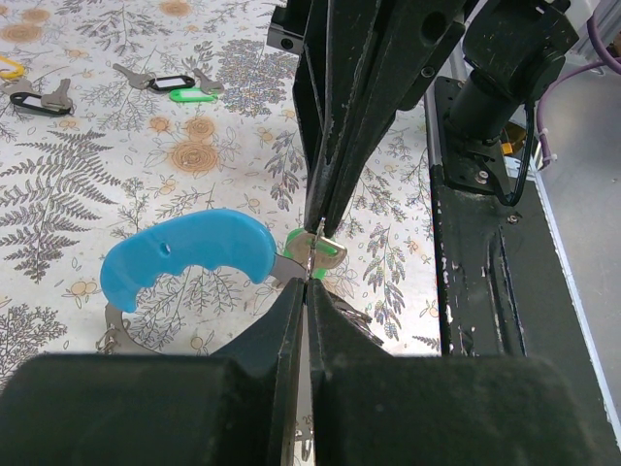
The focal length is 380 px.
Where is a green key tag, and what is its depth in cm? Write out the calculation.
Pixel: (192, 94)
Edge pixels: (169, 96), (215, 94)
Apparent size = sqrt((215 - 169)**2 + (96 - 94)**2) = 46 px
Real size ~ 4.8 cm
Distance from the camera = focal length * real size / apparent size = 380 * 4.8 / 46 = 39.7 cm
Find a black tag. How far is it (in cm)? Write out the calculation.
Pixel: (169, 83)
Edge pixels: (149, 86), (194, 80)
Apparent size = sqrt((194 - 149)**2 + (86 - 80)**2) = 45 px
Real size ~ 4.7 cm
Distance from the camera = focal length * real size / apparent size = 380 * 4.7 / 45 = 39.7 cm
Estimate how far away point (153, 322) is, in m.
0.258
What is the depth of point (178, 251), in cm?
17.0
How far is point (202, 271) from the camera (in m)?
0.286
